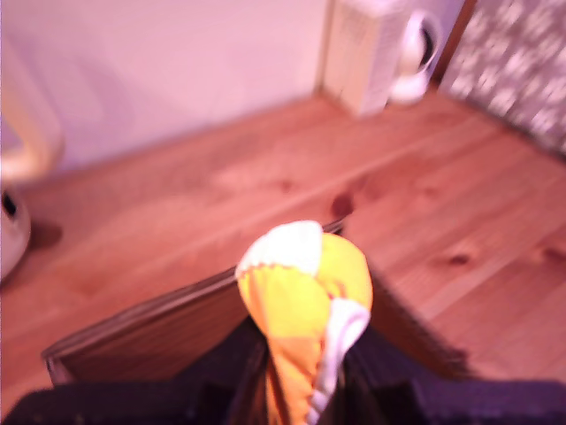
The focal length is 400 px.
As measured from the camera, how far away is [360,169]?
0.506 metres

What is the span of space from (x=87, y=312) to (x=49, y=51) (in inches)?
9.64

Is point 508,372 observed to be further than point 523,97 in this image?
No

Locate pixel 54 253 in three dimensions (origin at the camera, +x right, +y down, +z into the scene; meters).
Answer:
(-0.230, 0.038, 0.399)

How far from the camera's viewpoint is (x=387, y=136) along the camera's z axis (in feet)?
1.821

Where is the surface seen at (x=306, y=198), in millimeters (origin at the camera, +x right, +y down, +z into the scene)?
(24, -20, 467)

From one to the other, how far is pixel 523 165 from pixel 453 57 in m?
0.211

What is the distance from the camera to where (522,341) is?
0.359 metres

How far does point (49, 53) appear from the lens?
376mm

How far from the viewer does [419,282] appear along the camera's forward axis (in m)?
0.397

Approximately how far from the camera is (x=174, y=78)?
1.525 feet

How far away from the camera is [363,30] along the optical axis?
1.622 ft

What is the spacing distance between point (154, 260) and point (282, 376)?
13.37 inches

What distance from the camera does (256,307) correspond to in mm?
89

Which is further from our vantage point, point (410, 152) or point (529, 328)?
point (410, 152)

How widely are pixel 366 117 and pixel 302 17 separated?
0.541 feet

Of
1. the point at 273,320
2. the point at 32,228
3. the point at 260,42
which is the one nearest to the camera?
the point at 273,320

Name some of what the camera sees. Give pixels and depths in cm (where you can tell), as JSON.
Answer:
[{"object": "footbag", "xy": [305, 296], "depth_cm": 8.3}, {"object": "cardboard dice tower", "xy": [168, 331]}]
